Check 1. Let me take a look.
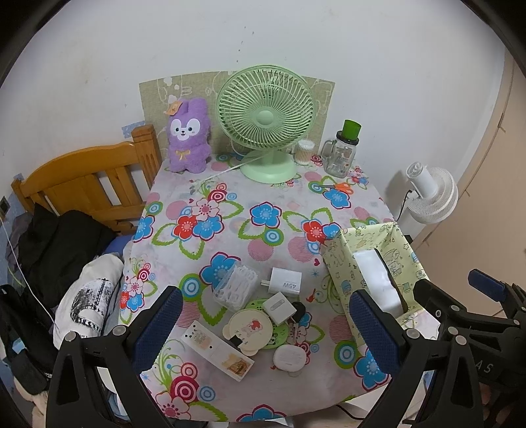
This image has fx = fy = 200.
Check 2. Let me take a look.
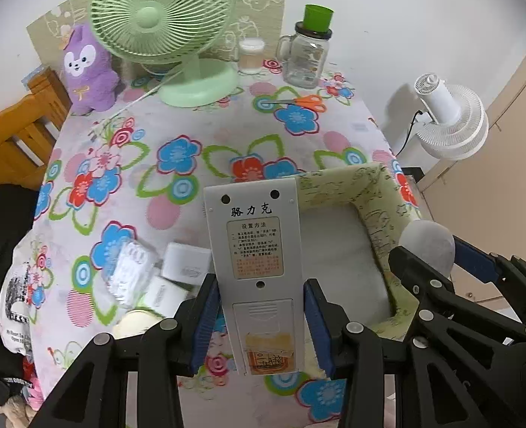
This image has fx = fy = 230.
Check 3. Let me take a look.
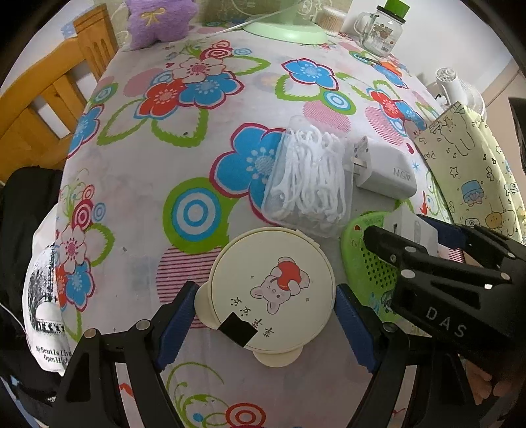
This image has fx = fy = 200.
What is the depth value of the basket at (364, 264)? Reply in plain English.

The basket at (364, 264) is at a depth of 13.7 centimeters.

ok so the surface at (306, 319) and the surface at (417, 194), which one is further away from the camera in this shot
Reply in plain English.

Of the surface at (306, 319) and the surface at (417, 194), the one sitting further away is the surface at (417, 194).

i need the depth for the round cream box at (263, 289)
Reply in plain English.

The round cream box at (263, 289) lies at roughly 10.8 centimeters from the camera.

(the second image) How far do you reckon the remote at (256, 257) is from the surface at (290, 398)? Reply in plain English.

Straight-line distance, the remote at (256, 257) to the surface at (290, 398): 24.0 centimeters.

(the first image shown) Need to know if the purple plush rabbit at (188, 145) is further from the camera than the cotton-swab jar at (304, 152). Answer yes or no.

no

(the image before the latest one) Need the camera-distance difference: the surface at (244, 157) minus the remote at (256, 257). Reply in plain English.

The surface at (244, 157) sits deeper in the scene than the remote at (256, 257), by 24.5 centimeters.

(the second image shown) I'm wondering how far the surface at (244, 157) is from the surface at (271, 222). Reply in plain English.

A straight line from the surface at (271, 222) to the surface at (244, 157) would be 26.6 centimeters long.

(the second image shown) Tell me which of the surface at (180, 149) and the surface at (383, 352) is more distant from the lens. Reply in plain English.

Between the surface at (180, 149) and the surface at (383, 352), the more distant from the lens is the surface at (180, 149).

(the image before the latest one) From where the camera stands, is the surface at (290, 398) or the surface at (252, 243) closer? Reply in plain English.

Of the surface at (252, 243) and the surface at (290, 398), the one nearer the lens is the surface at (252, 243).

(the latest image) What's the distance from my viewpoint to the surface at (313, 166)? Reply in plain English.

The surface at (313, 166) is at a depth of 13.8 centimeters.

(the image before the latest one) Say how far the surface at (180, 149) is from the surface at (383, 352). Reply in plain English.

Straight-line distance, the surface at (180, 149) to the surface at (383, 352): 37.4 centimeters.

